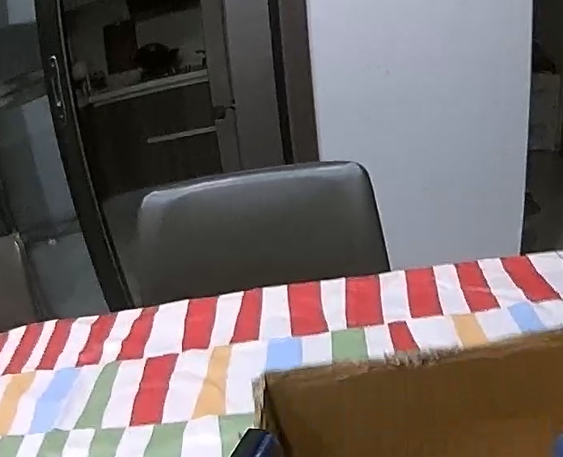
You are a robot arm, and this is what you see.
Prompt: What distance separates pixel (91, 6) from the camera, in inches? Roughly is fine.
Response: 130

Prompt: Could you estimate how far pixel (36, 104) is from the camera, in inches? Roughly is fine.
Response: 58

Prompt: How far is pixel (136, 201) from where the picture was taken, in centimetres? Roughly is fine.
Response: 344

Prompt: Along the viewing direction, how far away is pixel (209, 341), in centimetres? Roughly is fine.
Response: 57

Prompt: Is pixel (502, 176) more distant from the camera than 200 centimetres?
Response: no

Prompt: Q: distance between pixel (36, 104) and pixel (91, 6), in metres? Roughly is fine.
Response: 2.34

